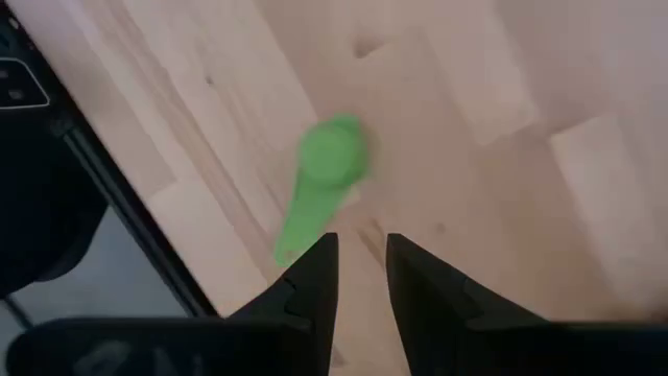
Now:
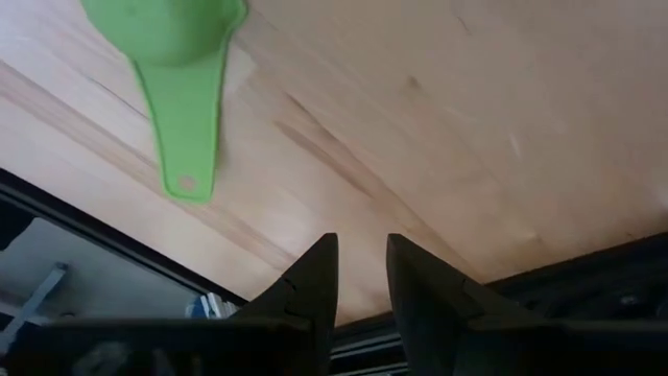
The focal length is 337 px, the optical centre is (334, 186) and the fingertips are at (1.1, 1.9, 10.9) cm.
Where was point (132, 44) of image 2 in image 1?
[314, 172]
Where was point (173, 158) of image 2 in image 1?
[287, 239]
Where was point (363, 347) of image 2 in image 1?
out of view
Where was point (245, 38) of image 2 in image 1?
[361, 184]
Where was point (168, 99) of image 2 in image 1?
[308, 203]
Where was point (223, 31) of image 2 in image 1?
[357, 178]
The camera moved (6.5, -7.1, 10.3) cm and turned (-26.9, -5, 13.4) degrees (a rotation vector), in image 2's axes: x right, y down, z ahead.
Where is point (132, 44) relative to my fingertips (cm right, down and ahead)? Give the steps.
Match in image 1: (314, 172)
Lens distortion: small
With the camera's turn undone = (314, 172) rotated by (26.9, 5, -13.4) degrees = (319, 1)
Parallax in x = 319 - 132 = 187 px
Pixels from centre = 319 - 334 = -15 px
Depth = (focal length * move right - pixels from centre * move ahead) / parallax = (337 * 6.5 - (-15) * 10.3) / 187 = (2190.5 - (-154.5)) / 187 = 2345 / 187 = 12.5 cm
Right of the camera = (x - centre x) * depth / focal length = (132 - 334) * 12.5 / 337 = -7.5 cm
Down from the camera = (y - centre y) * depth / focal length = (44 - 186) * 12.5 / 337 = -5.3 cm
From the fingertips = (right, down, depth) - fingertips = (-7.5, -5.3, 12.5) - (1.1, 1.9, 10.9) = (-8.6, -7.2, 1.6) cm
Between the fingers? no
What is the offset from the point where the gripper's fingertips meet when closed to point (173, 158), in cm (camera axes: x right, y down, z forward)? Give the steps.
Match in image 1: (287, 239)
Lens distortion: small
With the camera's turn undone = (287, 239) rotated by (26.9, 5, -13.4) degrees = (311, 85)
Parallax in x = 311 - 173 = 138 px
Pixels from centre = 311 - 334 = -23 px
Depth = (focal length * move right - pixels from centre * move ahead) / parallax = (337 * 6.5 - (-23) * 10.3) / 138 = (2190.5 - (-236.9)) / 138 = 2427.4 / 138 = 17.6 cm
Right of the camera = (x - centre x) * depth / focal length = (173 - 334) * 17.6 / 337 = -8.4 cm
Down from the camera = (y - centre y) * depth / focal length = (158 - 186) * 17.6 / 337 = -1.5 cm
From the fingertips = (right, down, depth) - fingertips = (-8.4, -1.5, 17.6) - (1.1, 1.9, 10.9) = (-9.5, -3.4, 6.7) cm
Between the fingers? no
